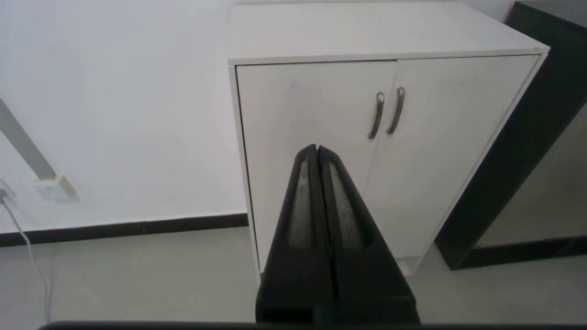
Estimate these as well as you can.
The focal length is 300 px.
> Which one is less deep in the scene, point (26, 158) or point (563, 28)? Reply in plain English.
The closer one is point (563, 28).
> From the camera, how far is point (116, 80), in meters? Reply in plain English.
Somewhere near 0.727 meters.
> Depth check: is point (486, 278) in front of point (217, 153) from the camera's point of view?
no
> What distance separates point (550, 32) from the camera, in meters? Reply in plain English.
It's roughly 0.646 meters from the lens.
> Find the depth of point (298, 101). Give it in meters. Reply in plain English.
That's 0.482 meters.
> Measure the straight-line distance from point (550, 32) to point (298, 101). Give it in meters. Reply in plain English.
Looks like 0.600 meters.
